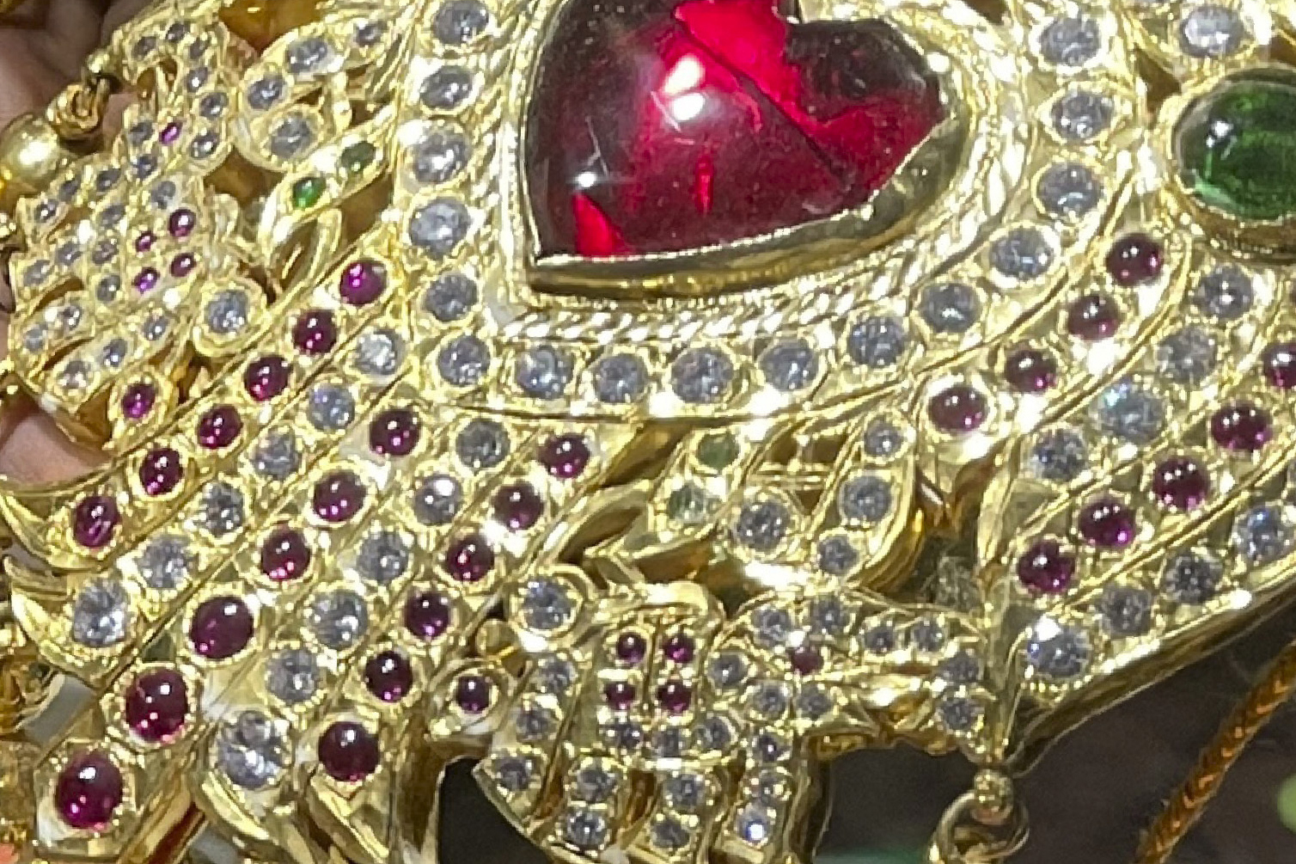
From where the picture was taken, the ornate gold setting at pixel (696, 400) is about 22.0 cm away.
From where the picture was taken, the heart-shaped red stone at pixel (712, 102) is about 22.5 cm away.
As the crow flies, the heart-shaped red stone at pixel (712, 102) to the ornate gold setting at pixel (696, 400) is 2.0 cm.
